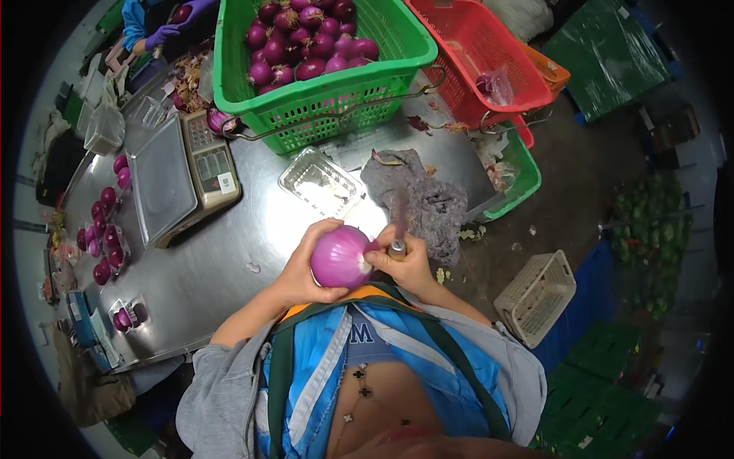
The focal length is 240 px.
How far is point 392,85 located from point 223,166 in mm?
489

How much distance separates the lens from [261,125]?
0.39m

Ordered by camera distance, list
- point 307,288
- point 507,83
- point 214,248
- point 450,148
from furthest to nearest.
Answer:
point 507,83
point 450,148
point 214,248
point 307,288

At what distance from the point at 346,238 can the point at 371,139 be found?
423mm

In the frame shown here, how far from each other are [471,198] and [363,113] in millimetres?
387

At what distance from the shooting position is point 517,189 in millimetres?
1018

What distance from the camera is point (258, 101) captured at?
30.1 cm

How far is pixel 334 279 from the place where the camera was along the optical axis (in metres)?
0.28

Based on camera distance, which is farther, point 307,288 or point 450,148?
point 450,148

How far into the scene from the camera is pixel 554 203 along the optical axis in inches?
71.83

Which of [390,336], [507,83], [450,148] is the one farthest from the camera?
[507,83]

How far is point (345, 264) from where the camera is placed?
0.925 feet

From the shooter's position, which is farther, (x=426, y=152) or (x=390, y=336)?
(x=426, y=152)

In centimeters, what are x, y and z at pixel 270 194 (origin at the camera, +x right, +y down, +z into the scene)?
(-27.8, -7.5, 58.0)

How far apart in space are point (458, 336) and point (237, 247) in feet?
1.87

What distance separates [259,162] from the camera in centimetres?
58.9

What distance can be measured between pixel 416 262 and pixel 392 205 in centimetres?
27.8

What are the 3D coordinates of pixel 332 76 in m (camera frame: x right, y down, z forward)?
(-0.069, -0.236, 0.324)

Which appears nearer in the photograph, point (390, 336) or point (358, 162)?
point (390, 336)

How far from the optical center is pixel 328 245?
0.963 feet

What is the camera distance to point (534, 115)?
1440 millimetres

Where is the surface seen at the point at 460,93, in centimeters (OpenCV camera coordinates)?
(30.2, -45.6, 70.7)

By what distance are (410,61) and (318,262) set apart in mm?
360
